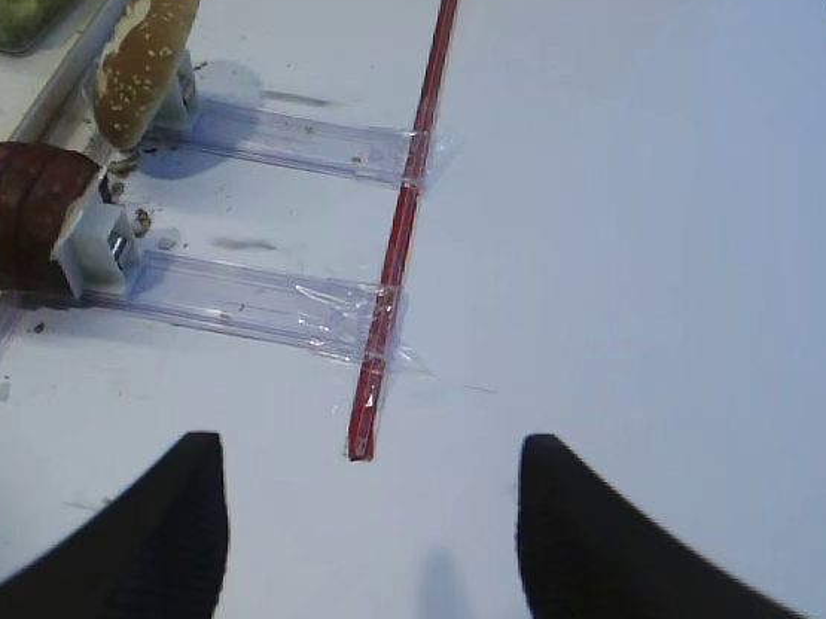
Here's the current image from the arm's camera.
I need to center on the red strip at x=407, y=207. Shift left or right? Right.
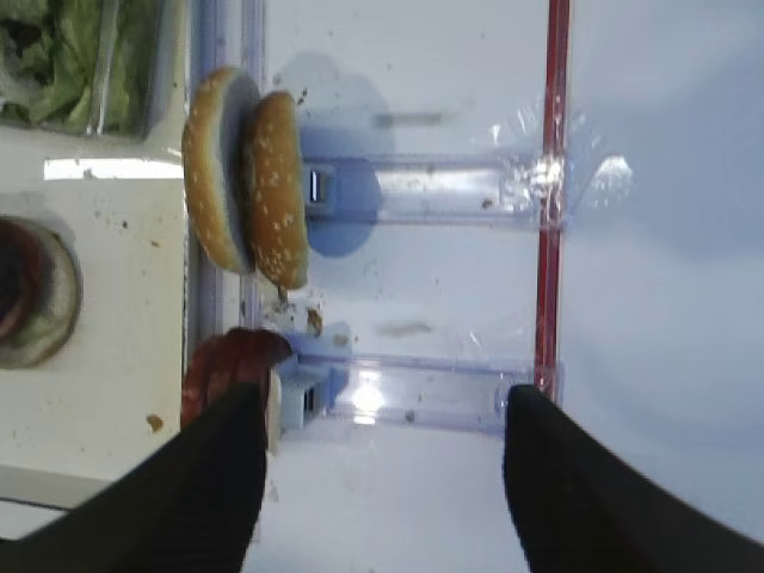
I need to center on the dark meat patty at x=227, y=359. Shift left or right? Left.
